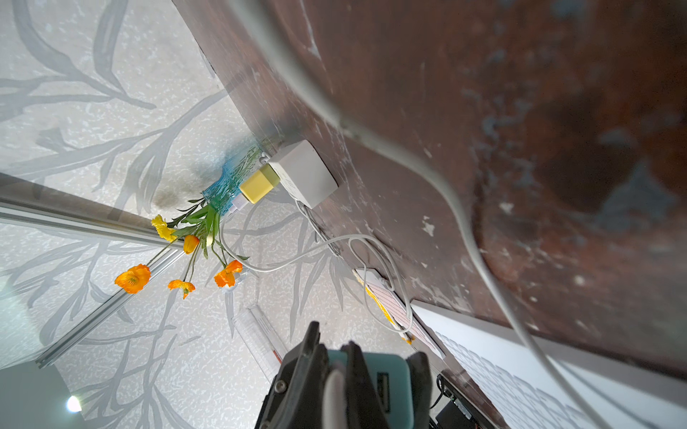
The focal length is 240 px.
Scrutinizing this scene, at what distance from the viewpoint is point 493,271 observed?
0.316 ft

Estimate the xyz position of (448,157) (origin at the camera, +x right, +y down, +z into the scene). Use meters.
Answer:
(0.036, -0.017, 0.076)

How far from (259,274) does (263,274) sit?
0.041 feet

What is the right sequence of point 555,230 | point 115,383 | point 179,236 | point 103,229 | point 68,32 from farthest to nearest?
point 115,383 → point 179,236 → point 103,229 → point 68,32 → point 555,230

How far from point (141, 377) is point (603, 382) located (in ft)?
3.60

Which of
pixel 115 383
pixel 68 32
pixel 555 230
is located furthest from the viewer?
pixel 115 383

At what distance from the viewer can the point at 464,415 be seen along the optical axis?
469 mm

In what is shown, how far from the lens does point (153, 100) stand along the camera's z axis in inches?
17.06

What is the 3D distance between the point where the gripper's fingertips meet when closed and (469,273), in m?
0.07

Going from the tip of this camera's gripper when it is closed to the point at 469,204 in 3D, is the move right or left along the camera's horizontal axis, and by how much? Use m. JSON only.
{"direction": "right", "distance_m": 0.045}

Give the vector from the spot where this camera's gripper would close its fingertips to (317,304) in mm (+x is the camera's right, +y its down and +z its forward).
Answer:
(-63, 234, 739)

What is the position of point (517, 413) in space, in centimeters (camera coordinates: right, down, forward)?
(14.1, 14.3, 18.7)

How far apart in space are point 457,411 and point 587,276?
577mm

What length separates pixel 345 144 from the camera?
0.14 meters

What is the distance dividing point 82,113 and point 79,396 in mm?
897

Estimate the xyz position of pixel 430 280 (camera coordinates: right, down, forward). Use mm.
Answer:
(68, 44, 174)

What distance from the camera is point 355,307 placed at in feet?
2.74

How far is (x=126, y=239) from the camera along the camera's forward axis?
0.58 meters

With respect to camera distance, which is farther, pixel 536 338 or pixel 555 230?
pixel 536 338

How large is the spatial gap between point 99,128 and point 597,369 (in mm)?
614

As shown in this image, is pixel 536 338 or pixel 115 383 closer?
pixel 536 338

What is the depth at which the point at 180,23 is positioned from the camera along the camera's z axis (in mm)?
371

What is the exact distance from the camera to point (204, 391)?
0.78 m

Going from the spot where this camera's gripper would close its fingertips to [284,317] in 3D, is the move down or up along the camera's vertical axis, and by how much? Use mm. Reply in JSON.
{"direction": "down", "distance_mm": 273}

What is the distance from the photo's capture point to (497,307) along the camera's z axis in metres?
0.11

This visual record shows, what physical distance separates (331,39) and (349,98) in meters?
0.02

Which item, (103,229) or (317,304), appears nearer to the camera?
(103,229)
